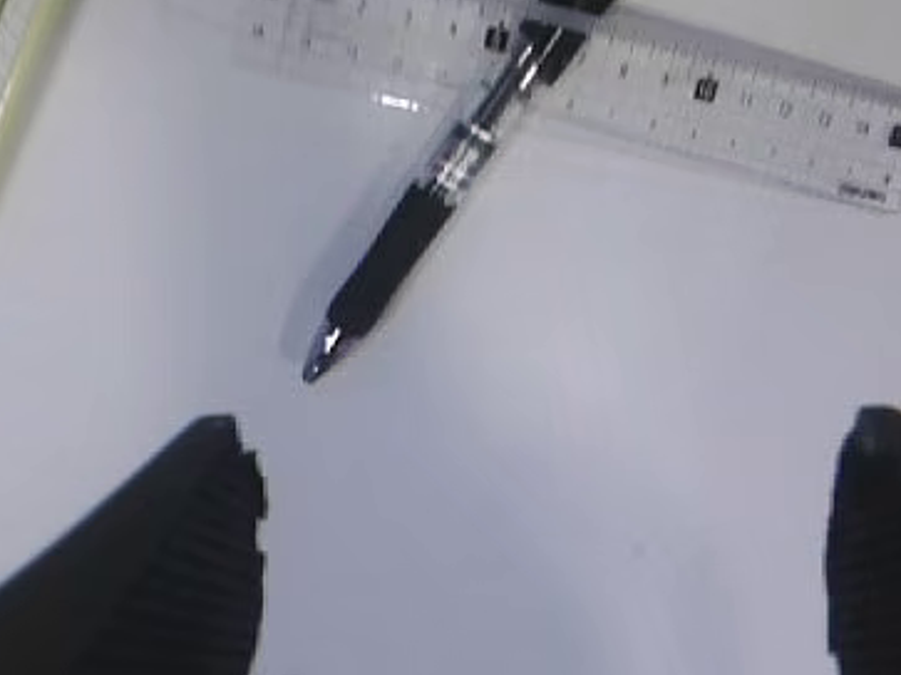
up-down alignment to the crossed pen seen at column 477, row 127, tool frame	1.1 inches down
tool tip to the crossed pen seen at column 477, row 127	6.2 inches
